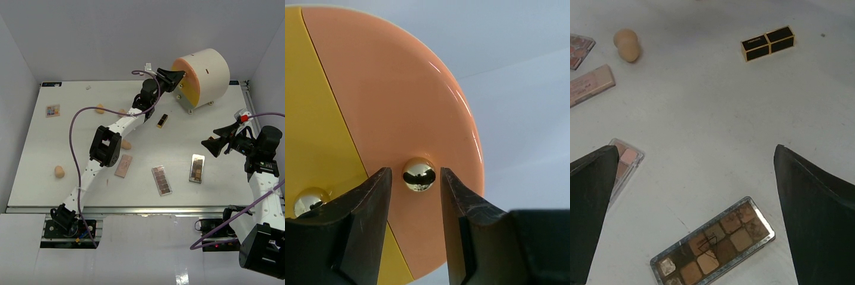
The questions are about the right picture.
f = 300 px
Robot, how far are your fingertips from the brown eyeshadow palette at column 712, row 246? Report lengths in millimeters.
about 203mm
